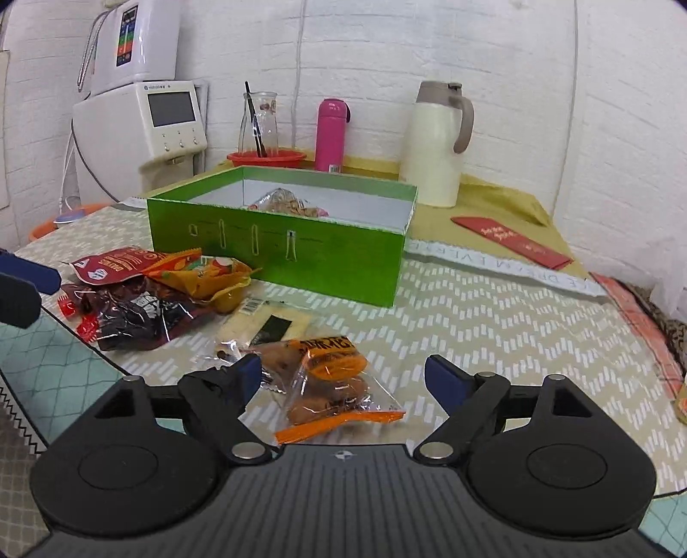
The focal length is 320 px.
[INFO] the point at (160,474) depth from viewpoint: 43 millimeters
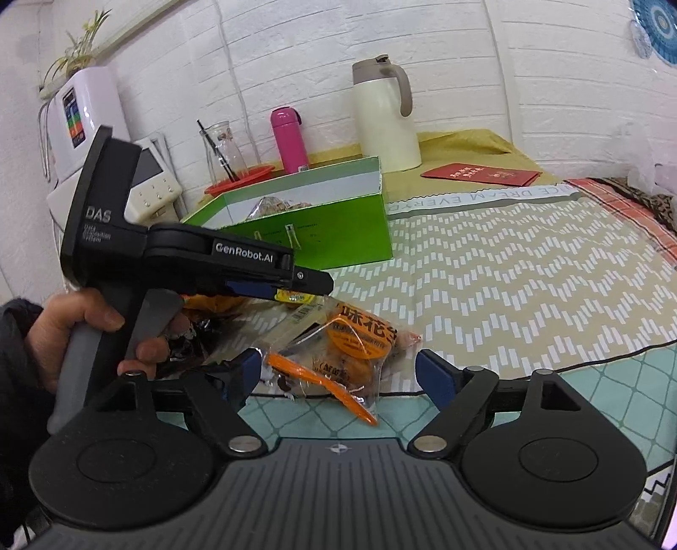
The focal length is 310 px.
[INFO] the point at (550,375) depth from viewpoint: 79 millimeters
